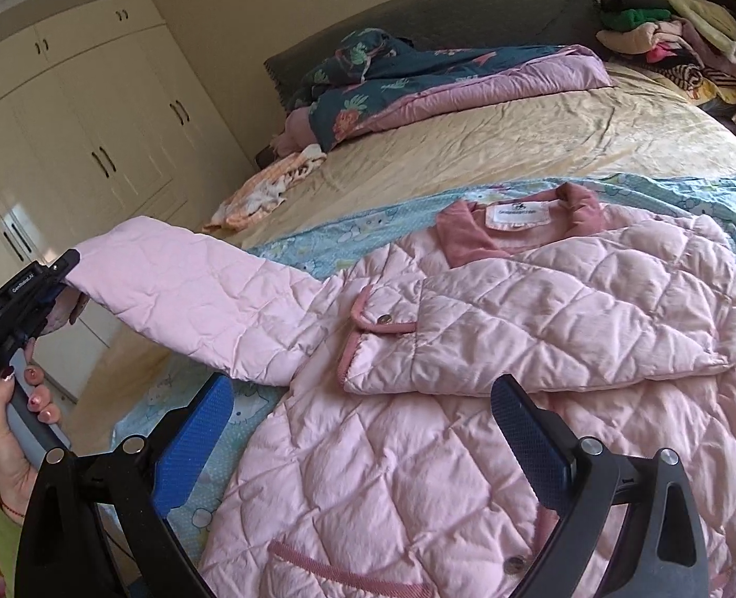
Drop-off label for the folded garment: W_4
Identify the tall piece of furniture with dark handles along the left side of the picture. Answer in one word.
Wardrobe
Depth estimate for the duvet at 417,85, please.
Approximately 3.3 feet.
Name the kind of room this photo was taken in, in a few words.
A bedroom
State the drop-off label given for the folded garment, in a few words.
W_4
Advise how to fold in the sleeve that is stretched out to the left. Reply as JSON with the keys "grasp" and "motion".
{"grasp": "pinch the cuff end of the sleeve", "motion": "lift it gently and fold it across the front, then lay it flat"}
